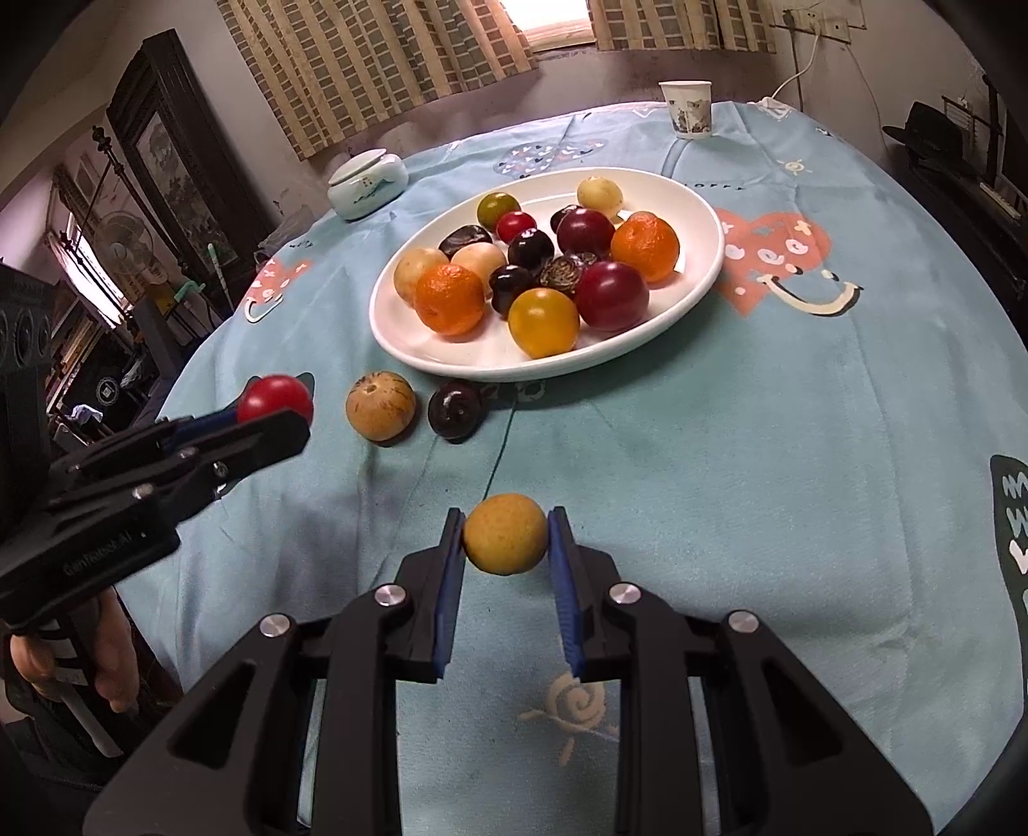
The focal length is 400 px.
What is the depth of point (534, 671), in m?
0.133
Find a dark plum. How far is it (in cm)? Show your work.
Pixel: (454, 409)
Edges: (435, 433), (478, 386)
Apparent span = √((478 − 435)² + (433 − 386)²) = 64 px
Actual span ≈ 3.4 cm
Depth = focal length × actual span ÷ apparent span = 400 × 3.4 ÷ 64 = 21.2 cm
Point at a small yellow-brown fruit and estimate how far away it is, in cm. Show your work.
Pixel: (505, 532)
Edges: (463, 534), (547, 534)
Apparent span = 547 − 463 = 84 px
Actual span ≈ 2.4 cm
Depth = focal length × actual span ÷ apparent span = 400 × 2.4 ÷ 84 = 11.4 cm
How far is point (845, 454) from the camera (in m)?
0.134
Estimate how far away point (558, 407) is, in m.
0.208
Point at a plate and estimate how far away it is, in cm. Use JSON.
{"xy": [700, 213], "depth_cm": 22.5}
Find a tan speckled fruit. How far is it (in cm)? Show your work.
Pixel: (380, 406)
Edges: (357, 431), (407, 381)
Apparent span = √((407 − 357)² + (431 − 381)²) = 71 px
Actual span ≈ 4.1 cm
Depth = focal length × actual span ÷ apparent span = 400 × 4.1 ÷ 71 = 23.1 cm
